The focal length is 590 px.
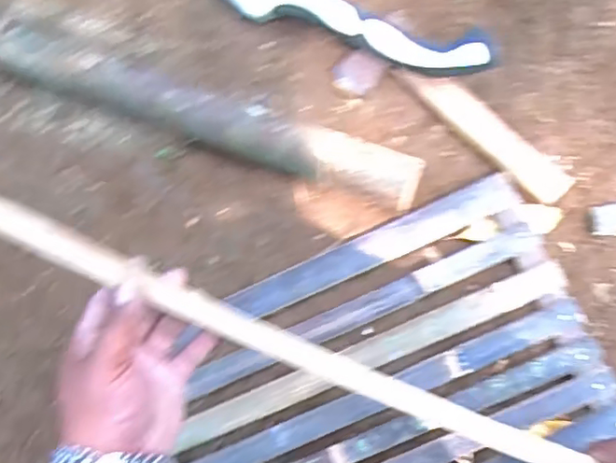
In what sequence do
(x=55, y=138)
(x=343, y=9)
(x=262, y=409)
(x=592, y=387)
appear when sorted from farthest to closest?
(x=55, y=138), (x=343, y=9), (x=262, y=409), (x=592, y=387)

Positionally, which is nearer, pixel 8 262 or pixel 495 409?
pixel 495 409

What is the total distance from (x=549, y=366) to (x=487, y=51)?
31.7cm

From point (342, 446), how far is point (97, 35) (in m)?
0.55

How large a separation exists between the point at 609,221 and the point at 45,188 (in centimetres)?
63.4

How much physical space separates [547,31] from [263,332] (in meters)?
0.47

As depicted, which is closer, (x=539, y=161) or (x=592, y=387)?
(x=592, y=387)

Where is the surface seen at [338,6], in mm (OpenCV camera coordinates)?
(36, -238, 674)

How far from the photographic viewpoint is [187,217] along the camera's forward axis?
0.70m

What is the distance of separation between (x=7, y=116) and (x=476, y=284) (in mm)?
578

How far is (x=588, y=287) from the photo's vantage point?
590 mm

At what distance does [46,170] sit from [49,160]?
0.01 metres

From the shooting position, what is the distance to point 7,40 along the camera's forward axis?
2.369 ft

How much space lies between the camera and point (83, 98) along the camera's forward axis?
0.74m

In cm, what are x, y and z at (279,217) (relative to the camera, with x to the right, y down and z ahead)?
(-2.9, -1.3, 67.1)

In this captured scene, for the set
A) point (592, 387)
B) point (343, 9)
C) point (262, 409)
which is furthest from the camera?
point (343, 9)

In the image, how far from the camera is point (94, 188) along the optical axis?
2.378 feet

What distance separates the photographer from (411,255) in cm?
62.8

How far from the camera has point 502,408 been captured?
21.54 inches

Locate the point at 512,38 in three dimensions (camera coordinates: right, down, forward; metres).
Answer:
(0.229, -0.211, 0.670)

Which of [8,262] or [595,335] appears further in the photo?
[8,262]

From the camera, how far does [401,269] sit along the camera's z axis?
627 millimetres

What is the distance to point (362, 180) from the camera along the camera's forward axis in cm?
61.7
